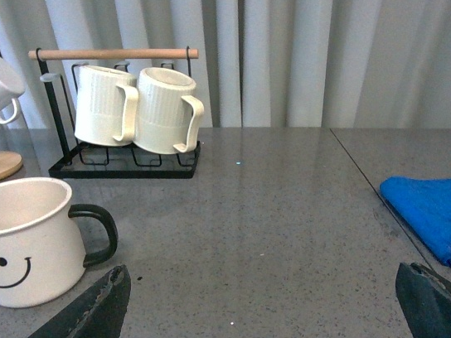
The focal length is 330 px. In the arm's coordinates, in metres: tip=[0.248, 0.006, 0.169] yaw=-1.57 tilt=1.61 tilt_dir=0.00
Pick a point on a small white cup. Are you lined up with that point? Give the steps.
Small white cup: pixel (107, 92)
Going straight down, the gripper lands: below the picture
Error right in the picture ≈ -0.165 m
Error up in the picture ≈ 0.369 m
Picture right, in the arm's axes = (cos(yaw), sin(yaw)) = (cos(-1.57), sin(-1.57)) = (0.001, -1.000)
Picture up, in the arm's axes = (-sin(yaw), cos(yaw)) = (1.000, 0.001)
Move = error right × picture right + error up × picture up = -0.165 × (0.001, -1.000) + 0.369 × (1.000, 0.001) = (0.369, 0.165) m
Target = tip + move = (0.248, 0.006) + (0.369, 0.165) = (0.617, 0.171) m
Distance to move = √(0.369² + 0.165²) = 0.404 m
Lined up (within 0.02 m)? 0.404 ≥ 0.02, so no
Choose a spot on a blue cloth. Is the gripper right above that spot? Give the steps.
Blue cloth: pixel (448, 212)
Going straight down, the gripper lands: below the picture
Error right in the picture ≈ 0.247 m
Error up in the picture ≈ 0.252 m
Picture right, in the arm's axes = (cos(yaw), sin(yaw)) = (cos(-1.57), sin(-1.57)) = (0.001, -1.000)
Picture up, in the arm's axes = (-sin(yaw), cos(yaw)) = (1.000, 0.001)
Move = error right × picture right + error up × picture up = 0.247 × (0.001, -1.000) + 0.252 × (1.000, 0.001) = (0.252, -0.247) m
Target = tip + move = (0.248, 0.006) + (0.252, -0.247) = (0.500, -0.241) m
Distance to move = √(0.252² + (-0.247)²) = 0.353 m
Lined up (within 0.02 m)? 0.353 ≥ 0.02, so no
